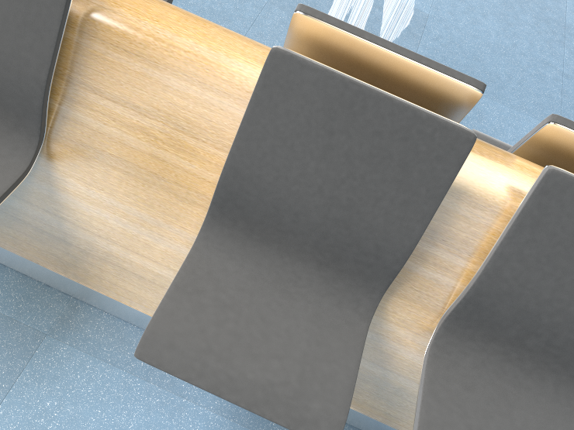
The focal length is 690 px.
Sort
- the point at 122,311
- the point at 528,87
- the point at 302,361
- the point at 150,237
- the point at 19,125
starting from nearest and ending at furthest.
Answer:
1. the point at 302,361
2. the point at 19,125
3. the point at 150,237
4. the point at 122,311
5. the point at 528,87

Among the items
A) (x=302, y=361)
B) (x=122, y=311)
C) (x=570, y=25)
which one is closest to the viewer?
(x=302, y=361)

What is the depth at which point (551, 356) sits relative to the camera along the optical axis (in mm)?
1728

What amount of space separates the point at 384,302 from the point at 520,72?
2.10 metres

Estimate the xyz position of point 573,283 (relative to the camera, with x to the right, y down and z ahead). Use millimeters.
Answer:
(650, 157, 1608)

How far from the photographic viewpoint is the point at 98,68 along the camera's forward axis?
5.45ft

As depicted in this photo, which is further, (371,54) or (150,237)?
(150,237)

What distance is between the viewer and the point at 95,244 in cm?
189

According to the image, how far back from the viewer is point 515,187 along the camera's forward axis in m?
1.63

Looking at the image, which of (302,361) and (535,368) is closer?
(302,361)

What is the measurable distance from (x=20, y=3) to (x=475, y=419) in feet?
4.73

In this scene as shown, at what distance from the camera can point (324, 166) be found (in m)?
1.59

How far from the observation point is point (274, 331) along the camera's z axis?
164 cm

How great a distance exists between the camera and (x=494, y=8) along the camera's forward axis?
3785 mm

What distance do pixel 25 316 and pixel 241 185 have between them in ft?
2.50

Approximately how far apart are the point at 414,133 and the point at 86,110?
814 millimetres

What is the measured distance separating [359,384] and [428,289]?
364 millimetres

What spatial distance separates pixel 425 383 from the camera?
66.3 inches

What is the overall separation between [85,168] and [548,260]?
45.6 inches

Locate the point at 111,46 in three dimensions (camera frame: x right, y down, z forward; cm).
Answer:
(-42, -41, 163)

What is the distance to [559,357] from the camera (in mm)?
1722

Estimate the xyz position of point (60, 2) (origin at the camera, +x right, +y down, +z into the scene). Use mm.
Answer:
(-515, -485, 1536)
